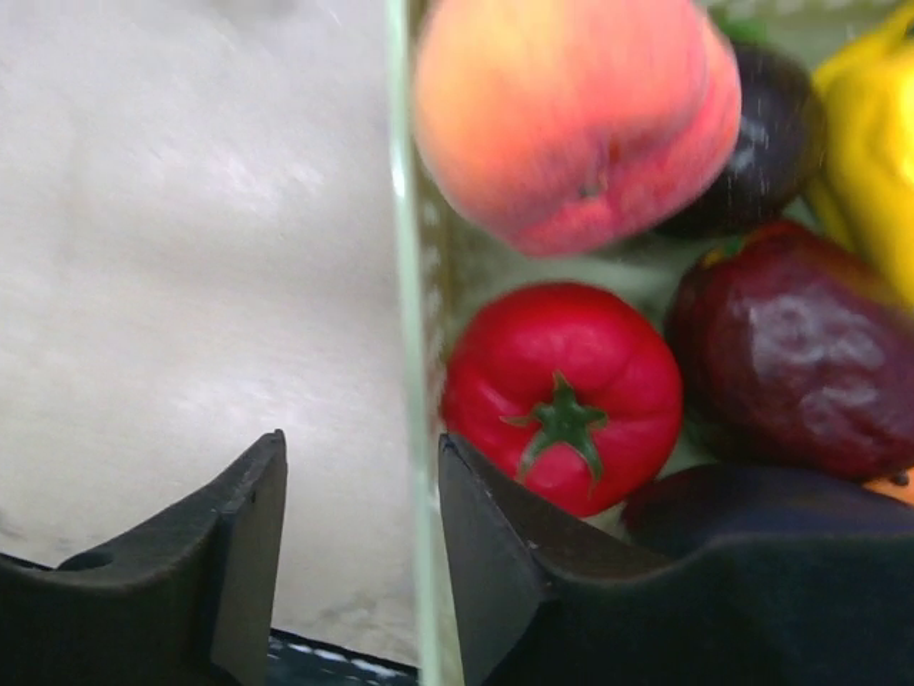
Input: Suppose each object is pasted where the other one was. Is the yellow pepper seen at (x=886, y=189) now to the right or left of the peach?
Output: left
Input: To extend this photo's scene beyond the peach, continuing away from the gripper, should I add canvas on the left or right edge?
Output: right
